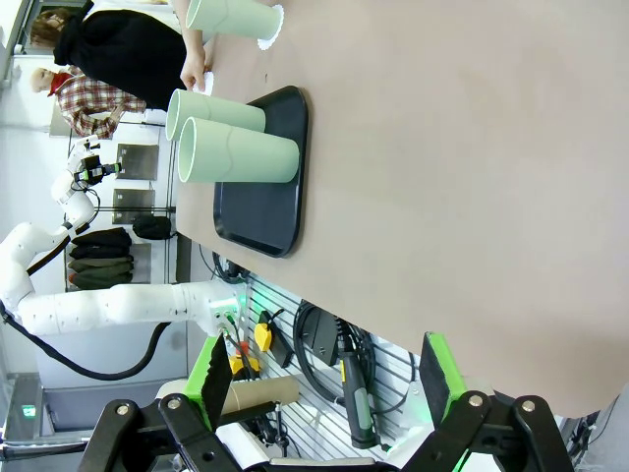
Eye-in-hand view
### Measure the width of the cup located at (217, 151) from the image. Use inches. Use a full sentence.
To grasp the cup located at (217, 151), the gripper must open about 2.9 inches.

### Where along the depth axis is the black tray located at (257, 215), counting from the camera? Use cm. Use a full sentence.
The black tray located at (257, 215) is at a depth of 61.5 centimetres.

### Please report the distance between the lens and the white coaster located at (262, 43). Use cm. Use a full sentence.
The distance from the camera to the white coaster located at (262, 43) is 60.5 centimetres.

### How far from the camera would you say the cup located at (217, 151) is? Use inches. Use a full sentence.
From where the picture was taken, the cup located at (217, 151) is about 16.6 inches away.

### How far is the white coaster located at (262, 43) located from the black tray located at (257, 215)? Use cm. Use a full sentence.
The white coaster located at (262, 43) and the black tray located at (257, 215) sit about 33.6 centimetres from each other.

